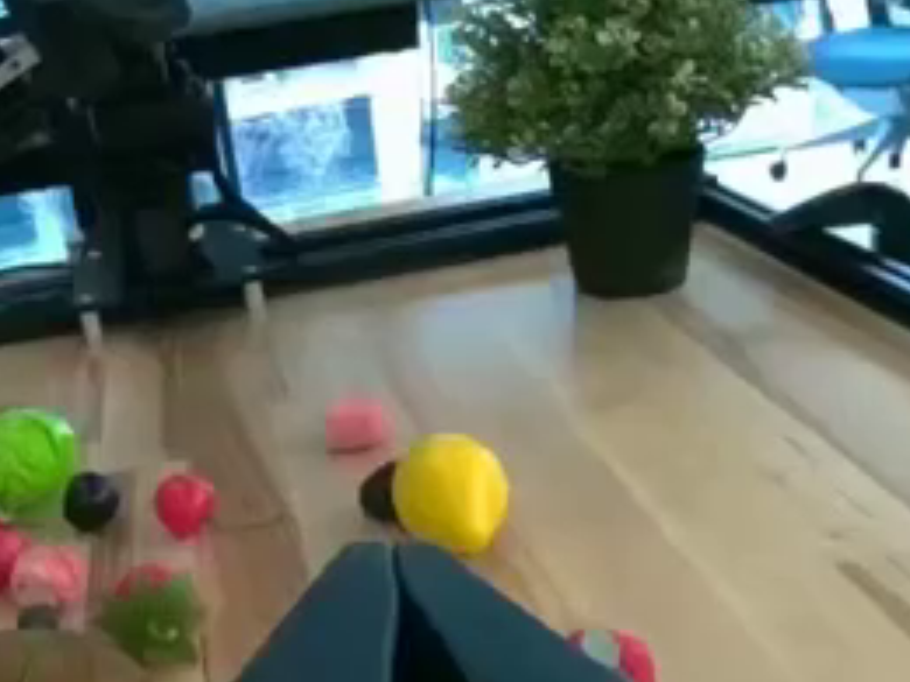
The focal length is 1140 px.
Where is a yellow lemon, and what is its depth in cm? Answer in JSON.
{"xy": [453, 484], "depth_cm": 42.2}
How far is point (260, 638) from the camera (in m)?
0.404
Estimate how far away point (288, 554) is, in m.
0.449
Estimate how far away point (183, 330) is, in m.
0.711
